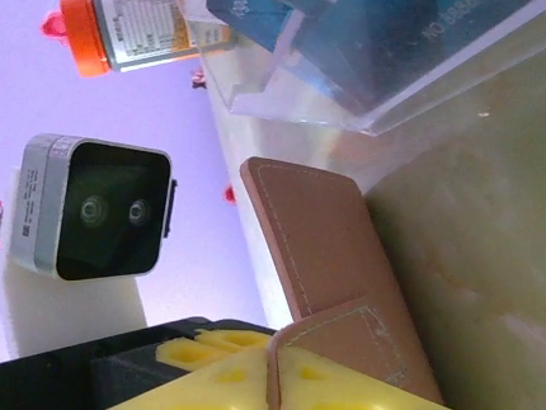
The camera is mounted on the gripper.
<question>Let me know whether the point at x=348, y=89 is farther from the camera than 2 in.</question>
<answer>yes</answer>
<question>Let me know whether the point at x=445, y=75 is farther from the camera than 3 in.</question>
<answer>yes</answer>
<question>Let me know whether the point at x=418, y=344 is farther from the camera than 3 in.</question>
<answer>yes</answer>
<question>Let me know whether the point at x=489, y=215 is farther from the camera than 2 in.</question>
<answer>yes</answer>
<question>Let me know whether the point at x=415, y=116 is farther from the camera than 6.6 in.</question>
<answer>no</answer>
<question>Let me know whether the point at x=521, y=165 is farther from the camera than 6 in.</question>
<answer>no</answer>
